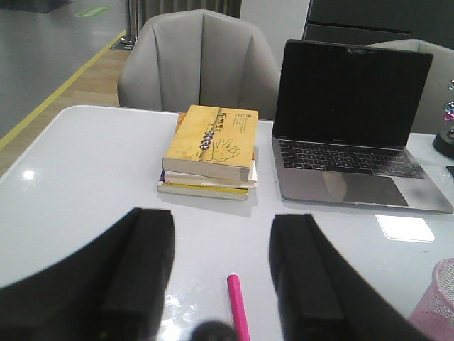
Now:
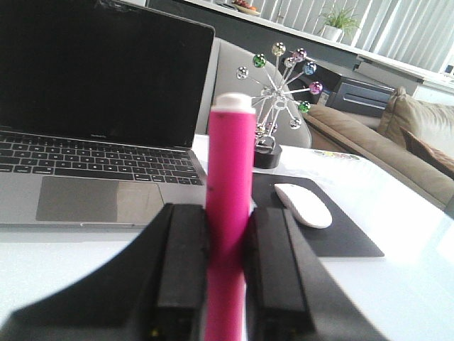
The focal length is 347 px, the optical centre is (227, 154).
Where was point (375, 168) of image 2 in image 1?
out of view
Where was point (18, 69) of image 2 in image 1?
[294, 101]
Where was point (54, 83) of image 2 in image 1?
[314, 107]
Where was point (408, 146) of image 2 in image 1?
out of view
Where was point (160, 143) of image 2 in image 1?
[381, 144]
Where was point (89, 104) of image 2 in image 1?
[334, 119]
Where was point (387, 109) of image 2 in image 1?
out of view
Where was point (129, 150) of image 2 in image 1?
[361, 150]
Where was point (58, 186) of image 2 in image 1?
[332, 178]
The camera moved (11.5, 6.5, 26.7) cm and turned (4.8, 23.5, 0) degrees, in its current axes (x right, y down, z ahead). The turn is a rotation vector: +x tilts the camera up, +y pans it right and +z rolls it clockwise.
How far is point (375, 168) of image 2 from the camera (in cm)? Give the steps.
Same point in image 1: out of view, so can't triangulate
Depth by eye ≈ 85.2 cm
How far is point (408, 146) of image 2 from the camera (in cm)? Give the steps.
Same point in image 1: out of view, so can't triangulate
Depth by eye ≈ 135.1 cm
